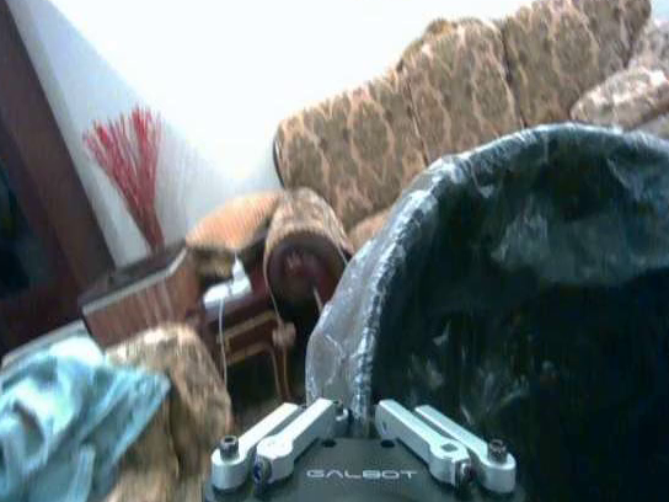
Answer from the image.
Prompt: What's the camera depth reading for the spot at (370, 158)?
[A] 7 feet
[B] 10 feet
[C] 3 feet
[D] 5 feet
Response: A

Prompt: If you measured straight from the spot at (271, 84) to the spot at (199, 278) with a ruler, what would you get?
[A] 6 feet
[B] 3 feet
Response: B

Prompt: Checking: how far is the spot at (70, 277) from my camera right now?
[A] 7 feet
[B] 24 feet
[C] 16 feet
[D] 10 feet
Response: A

Prompt: Please tell me the depth of the spot at (271, 84) as seen from the camera.
[A] 25 feet
[B] 14 feet
[C] 8 feet
Response: C

Prompt: In three-dimensional space, how far apart are the spot at (70, 277) and the spot at (370, 158)?
[A] 9 feet
[B] 5 feet
Response: B

